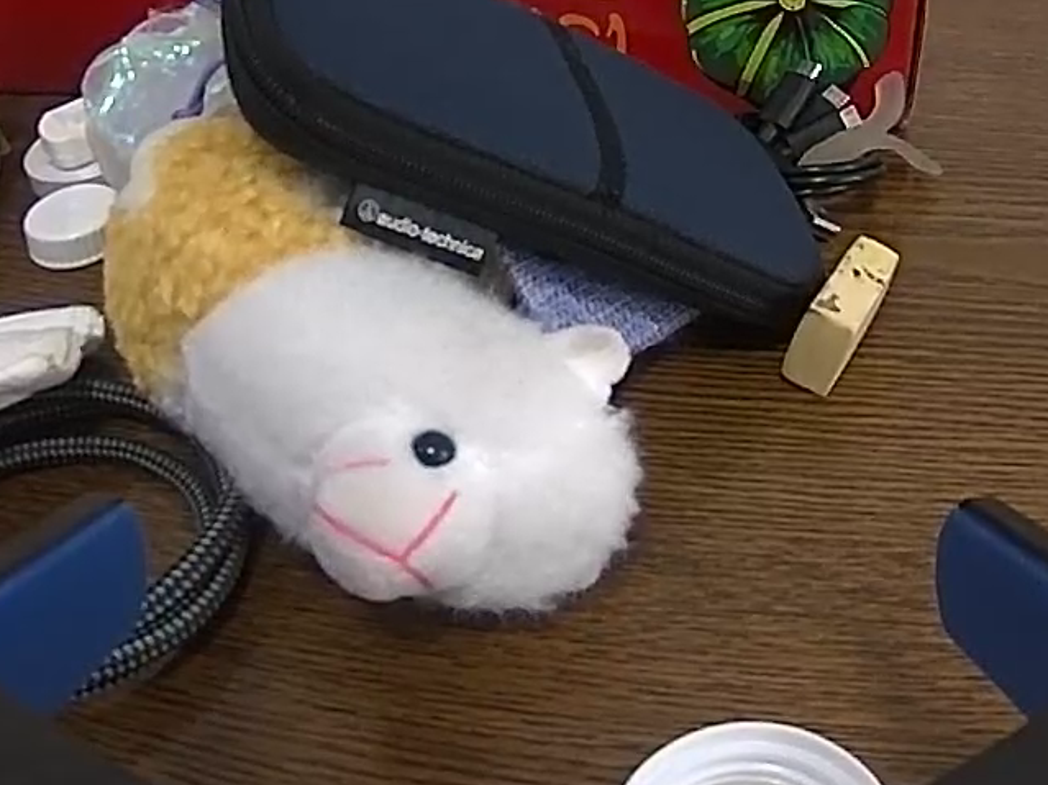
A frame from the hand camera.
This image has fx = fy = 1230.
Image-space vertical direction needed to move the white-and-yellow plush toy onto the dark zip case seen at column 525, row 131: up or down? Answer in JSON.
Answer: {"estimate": "up"}
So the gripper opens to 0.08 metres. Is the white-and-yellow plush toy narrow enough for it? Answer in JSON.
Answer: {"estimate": true}
